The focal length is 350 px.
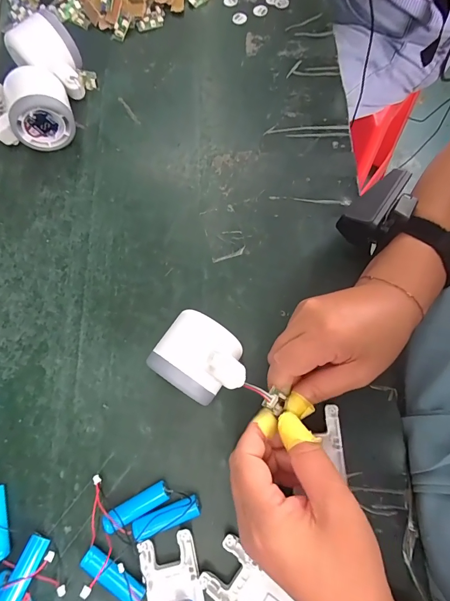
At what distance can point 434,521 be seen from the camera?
24.0 centimetres

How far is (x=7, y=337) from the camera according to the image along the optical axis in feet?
1.01

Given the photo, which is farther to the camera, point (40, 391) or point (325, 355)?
point (40, 391)

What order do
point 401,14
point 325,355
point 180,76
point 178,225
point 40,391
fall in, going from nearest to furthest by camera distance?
point 325,355, point 40,391, point 178,225, point 180,76, point 401,14

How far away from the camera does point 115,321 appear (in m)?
0.31

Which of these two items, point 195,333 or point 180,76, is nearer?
point 195,333

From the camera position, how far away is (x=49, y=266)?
1.080ft

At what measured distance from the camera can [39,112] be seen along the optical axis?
0.33 meters

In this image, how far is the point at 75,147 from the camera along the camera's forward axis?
0.37 m

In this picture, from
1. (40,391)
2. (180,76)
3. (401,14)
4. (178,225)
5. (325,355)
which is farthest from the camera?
(401,14)

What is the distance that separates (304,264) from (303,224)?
0.137 ft

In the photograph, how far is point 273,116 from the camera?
37.4cm

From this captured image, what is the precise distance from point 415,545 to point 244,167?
354 mm

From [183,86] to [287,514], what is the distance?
16.52 inches

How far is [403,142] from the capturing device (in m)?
1.10

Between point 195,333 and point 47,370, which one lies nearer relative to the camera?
point 195,333

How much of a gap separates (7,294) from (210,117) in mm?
276

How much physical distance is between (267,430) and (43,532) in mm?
191

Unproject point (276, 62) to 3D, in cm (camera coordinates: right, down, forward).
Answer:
(5.8, -26.8, 39.6)

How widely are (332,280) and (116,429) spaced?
0.754 feet

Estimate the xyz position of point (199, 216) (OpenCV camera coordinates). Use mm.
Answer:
(-26, -83, 343)

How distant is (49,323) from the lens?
0.31 m

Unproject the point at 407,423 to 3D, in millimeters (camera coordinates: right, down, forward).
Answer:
(146, 98, 280)
